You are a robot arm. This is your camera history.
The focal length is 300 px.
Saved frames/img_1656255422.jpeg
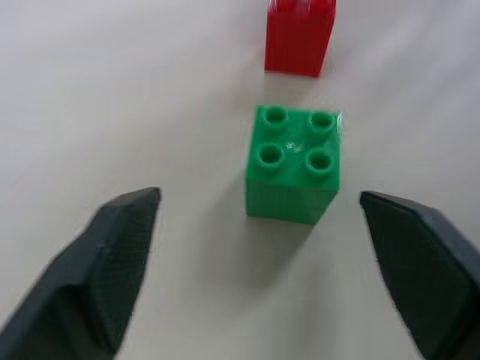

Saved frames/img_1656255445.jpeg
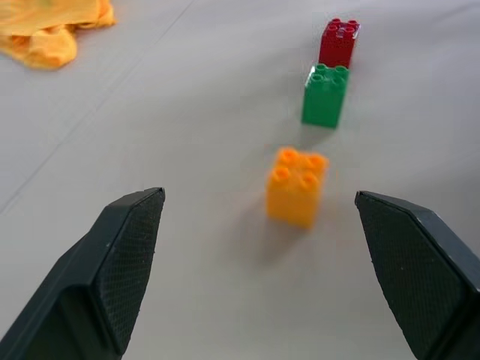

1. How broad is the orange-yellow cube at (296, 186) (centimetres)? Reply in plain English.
The orange-yellow cube at (296, 186) measures 3.2 cm across.
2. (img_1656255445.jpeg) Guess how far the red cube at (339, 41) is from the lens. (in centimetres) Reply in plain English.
The distance from the camera to the red cube at (339, 41) is 25.9 cm.
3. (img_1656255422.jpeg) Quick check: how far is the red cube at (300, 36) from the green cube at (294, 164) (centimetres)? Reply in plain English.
The distance separating the red cube at (300, 36) and the green cube at (294, 164) is roughly 8.7 cm.
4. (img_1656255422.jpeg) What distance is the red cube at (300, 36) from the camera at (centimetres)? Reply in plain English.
The distance between the lens and the red cube at (300, 36) is 15.5 cm.
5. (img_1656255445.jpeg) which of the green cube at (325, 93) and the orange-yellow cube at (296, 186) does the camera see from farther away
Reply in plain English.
Of the green cube at (325, 93) and the orange-yellow cube at (296, 186), the more distant from the viewpoint is the green cube.
